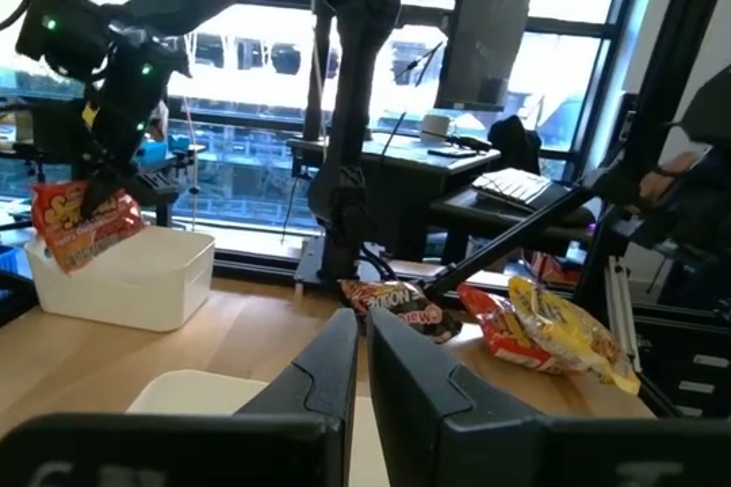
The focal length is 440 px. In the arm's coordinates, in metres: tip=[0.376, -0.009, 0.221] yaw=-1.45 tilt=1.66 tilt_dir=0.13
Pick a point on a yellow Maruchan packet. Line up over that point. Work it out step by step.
Yellow Maruchan packet: at (565, 330)
Spot straight below the gripper: below the image
Offset right in the image ≈ 0.262 m
Offset up in the image ≈ 0.314 m
Image right, in the arm's axes = (cos(yaw), sin(yaw)) = (cos(-1.45), sin(-1.45)) = (0.121, -0.993)
Image up, in the arm's axes = (-sin(yaw), cos(yaw)) = (0.993, 0.121)
Move = offset right × image right + offset up × image up = 0.262 × (0.121, -0.993) + 0.314 × (0.993, 0.121) = (0.344, -0.222) m
Target = tip + move = (0.376, -0.009) + (0.344, -0.222) = (0.720, -0.231) m
Distance to move = √(0.344² + (-0.222)²) = 0.409 m
Already lined up (within 0.02 m)? 0.409 ≥ 0.02, so no
